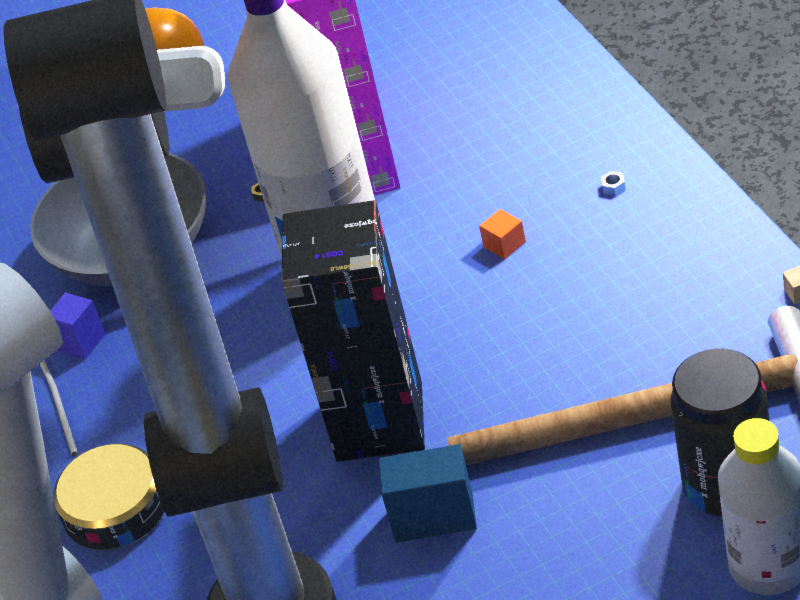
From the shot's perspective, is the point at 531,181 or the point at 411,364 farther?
the point at 531,181

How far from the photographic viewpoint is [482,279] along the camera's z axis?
186.7cm

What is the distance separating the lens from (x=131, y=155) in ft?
4.372

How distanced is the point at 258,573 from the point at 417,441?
224 mm

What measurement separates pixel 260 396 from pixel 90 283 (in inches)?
17.31

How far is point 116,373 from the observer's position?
1866mm

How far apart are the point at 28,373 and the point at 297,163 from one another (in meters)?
0.541

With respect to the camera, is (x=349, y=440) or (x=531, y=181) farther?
(x=531, y=181)

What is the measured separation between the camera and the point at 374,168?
1.943m

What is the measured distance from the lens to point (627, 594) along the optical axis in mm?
1613

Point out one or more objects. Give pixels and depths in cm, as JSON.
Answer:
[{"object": "can", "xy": [108, 497], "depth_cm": 172.2}, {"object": "jar", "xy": [712, 417], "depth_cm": 156.7}]

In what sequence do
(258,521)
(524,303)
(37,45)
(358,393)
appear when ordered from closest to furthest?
1. (37,45)
2. (258,521)
3. (358,393)
4. (524,303)

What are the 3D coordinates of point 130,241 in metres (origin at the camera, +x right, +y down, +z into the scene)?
(-0.165, -0.036, 1.367)

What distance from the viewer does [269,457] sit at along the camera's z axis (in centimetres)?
147.4

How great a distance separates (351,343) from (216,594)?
0.688 ft

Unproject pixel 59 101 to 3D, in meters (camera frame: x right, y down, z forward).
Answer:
(-0.197, -0.115, 1.292)

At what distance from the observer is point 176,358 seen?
142.4cm

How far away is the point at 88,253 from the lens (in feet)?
6.464
